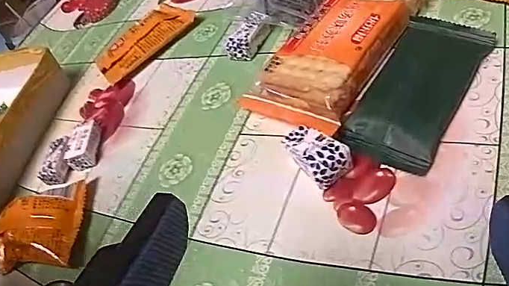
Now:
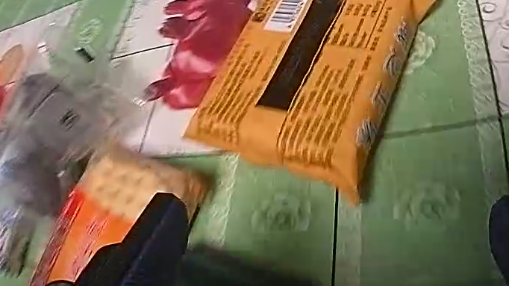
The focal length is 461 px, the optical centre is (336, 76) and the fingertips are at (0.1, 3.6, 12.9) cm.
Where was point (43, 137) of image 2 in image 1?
out of view
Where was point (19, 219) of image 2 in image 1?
[266, 21]
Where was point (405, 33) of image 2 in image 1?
out of view
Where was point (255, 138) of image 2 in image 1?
out of view
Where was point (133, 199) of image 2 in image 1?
out of view
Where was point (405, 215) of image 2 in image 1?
out of view
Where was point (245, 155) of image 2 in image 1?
out of view
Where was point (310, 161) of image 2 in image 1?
out of view
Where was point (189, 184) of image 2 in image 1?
out of view
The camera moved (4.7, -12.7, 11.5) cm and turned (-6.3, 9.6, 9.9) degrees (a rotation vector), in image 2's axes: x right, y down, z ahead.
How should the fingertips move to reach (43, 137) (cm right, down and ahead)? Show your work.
Same point in image 1: out of view, so can't triangulate
Estimated depth: about 17.4 cm
Right of the camera: about -13.1 cm
Down from the camera: about 2.7 cm
Offset = (right, down, depth) - fingertips = (-13.1, 2.7, 17.4) - (0.1, 3.6, 12.9) = (-13.2, -0.9, 4.5) cm
Between the fingers? no
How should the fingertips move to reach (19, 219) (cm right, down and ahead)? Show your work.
Same point in image 1: (266, 21)
Lens distortion: too large to triangulate
Estimated depth: about 17.7 cm
Right of the camera: about -15.4 cm
Down from the camera: about 7.0 cm
Offset = (right, down, depth) - fingertips = (-15.4, 7.0, 17.7) - (0.1, 3.6, 12.9) = (-15.5, 3.4, 4.8) cm
Between the fingers? no
